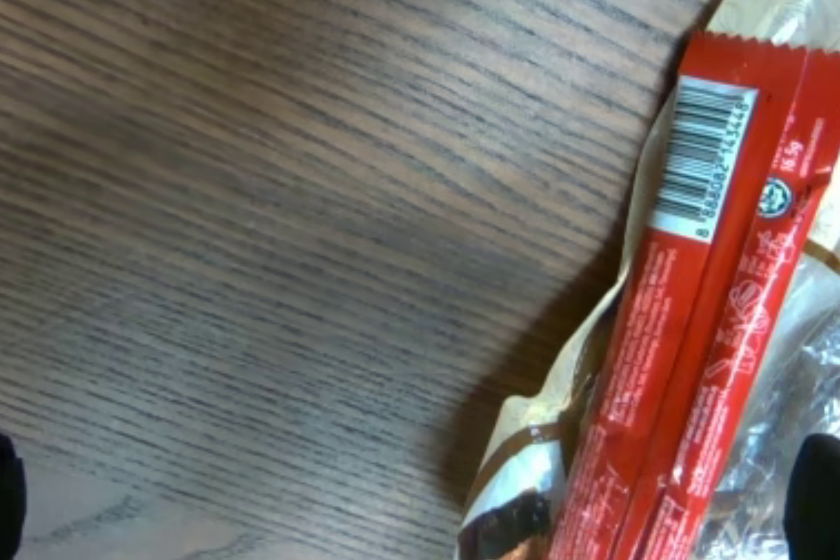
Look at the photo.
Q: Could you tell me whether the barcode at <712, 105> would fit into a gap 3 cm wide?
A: yes
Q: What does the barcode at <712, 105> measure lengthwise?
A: The longest side of the barcode at <712, 105> is approximately 3.2 cm.
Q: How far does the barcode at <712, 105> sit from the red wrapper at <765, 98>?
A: The vector from the red wrapper at <765, 98> to the barcode at <712, 105> has a length of 1.0 cm.
